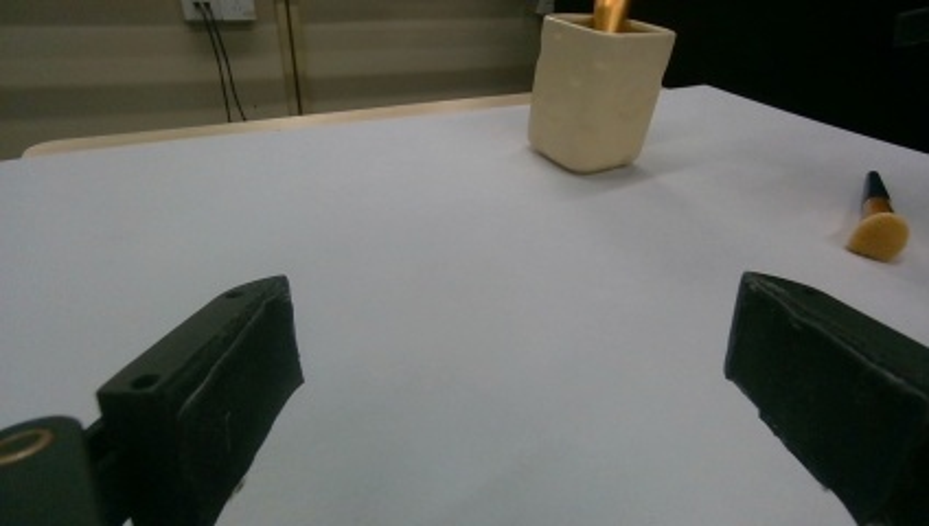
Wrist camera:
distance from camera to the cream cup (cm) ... 35
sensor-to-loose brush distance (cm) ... 31
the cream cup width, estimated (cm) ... 10
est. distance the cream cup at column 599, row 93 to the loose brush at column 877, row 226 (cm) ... 21
